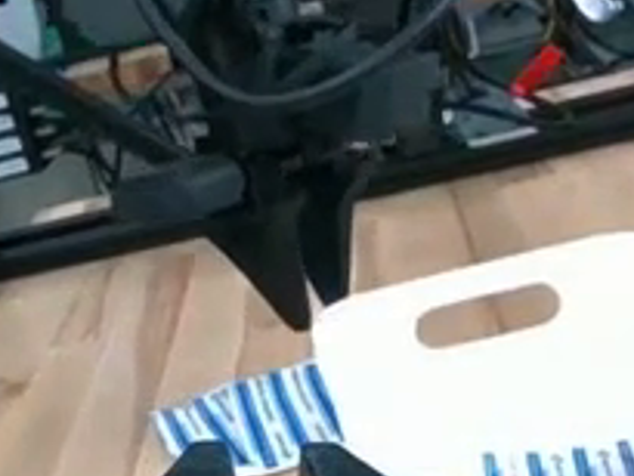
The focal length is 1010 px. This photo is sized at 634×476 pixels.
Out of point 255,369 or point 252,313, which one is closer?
point 255,369

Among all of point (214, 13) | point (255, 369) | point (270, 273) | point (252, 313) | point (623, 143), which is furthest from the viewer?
point (623, 143)

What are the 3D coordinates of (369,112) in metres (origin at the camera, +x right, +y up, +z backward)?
(0.021, 0.054, -0.456)

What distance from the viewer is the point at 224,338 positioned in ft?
1.95

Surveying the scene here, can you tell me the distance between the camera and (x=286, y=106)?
17.01 inches

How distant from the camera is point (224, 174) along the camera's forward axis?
1.397 feet

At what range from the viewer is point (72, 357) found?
24.33 inches

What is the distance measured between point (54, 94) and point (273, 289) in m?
0.36

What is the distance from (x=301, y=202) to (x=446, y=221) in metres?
0.24

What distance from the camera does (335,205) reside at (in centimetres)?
50.8

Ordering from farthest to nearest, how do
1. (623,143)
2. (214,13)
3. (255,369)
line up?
(623,143), (255,369), (214,13)

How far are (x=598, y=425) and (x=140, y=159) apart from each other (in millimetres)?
508

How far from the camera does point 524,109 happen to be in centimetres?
79.4

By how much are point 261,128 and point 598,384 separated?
0.18 metres

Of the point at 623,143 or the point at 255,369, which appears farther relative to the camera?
the point at 623,143

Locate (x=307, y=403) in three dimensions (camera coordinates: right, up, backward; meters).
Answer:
(-0.006, -0.081, -0.490)

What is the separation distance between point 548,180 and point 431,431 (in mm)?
347

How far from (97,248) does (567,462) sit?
0.49 meters

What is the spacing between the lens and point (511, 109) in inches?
31.41

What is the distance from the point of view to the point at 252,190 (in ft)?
1.48

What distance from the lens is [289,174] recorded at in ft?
1.56

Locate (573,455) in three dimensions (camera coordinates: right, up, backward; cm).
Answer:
(9.5, -8.2, -38.6)

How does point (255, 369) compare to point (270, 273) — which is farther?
point (255, 369)
